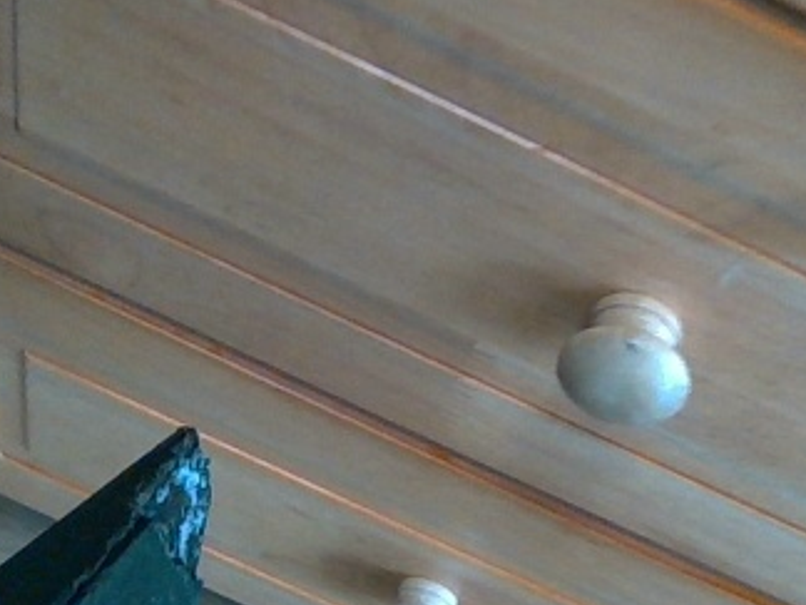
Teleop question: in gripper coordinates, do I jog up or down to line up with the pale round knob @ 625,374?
down
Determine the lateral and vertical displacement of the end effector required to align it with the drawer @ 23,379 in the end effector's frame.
left: 15.0 cm, down: 10.8 cm
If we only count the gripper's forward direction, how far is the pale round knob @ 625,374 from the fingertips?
6.6 cm
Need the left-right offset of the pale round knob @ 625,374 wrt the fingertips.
right: 1.1 cm
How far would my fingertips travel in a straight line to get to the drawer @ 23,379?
23.6 cm
